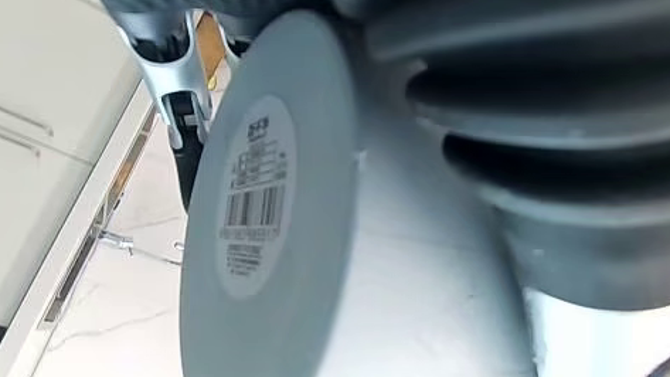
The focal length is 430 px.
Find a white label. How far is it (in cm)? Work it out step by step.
Pixel: (261, 173)
Edges: (242, 297), (272, 97)
Size in the image = √((272 - 242)² + (297 - 97)²) = 202 px
True size ≈ 4.2 cm
Distance = focal length × true size / size in the image = 430 × 4.2 / 202 = 8.9 cm
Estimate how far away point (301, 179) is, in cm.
7.7
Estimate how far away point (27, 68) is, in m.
1.014
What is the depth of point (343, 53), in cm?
7.3
